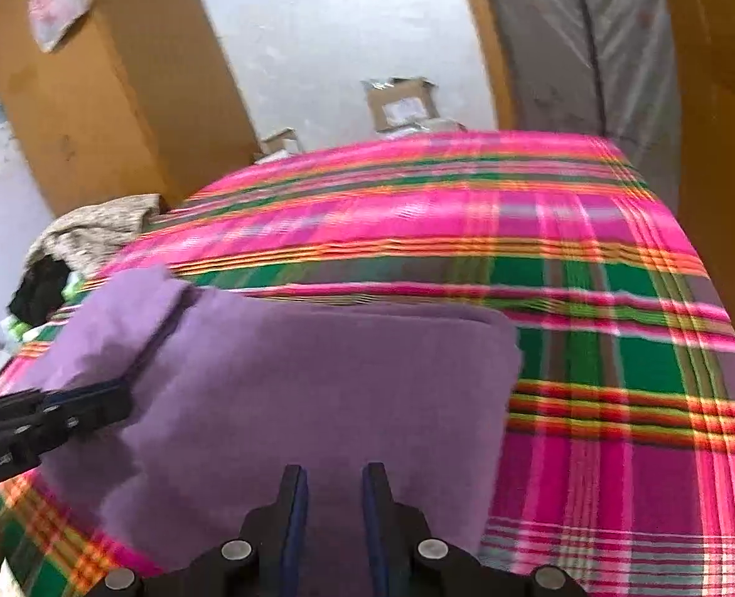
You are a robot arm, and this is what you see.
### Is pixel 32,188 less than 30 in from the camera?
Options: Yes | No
No

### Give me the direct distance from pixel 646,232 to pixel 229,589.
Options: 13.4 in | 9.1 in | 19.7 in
13.4 in

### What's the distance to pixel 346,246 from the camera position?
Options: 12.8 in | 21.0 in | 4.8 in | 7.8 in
12.8 in

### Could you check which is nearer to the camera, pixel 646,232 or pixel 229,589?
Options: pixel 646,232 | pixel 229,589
pixel 229,589

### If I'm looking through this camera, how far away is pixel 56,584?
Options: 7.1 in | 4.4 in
4.4 in

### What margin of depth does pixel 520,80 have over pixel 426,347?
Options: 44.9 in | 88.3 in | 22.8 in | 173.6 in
44.9 in

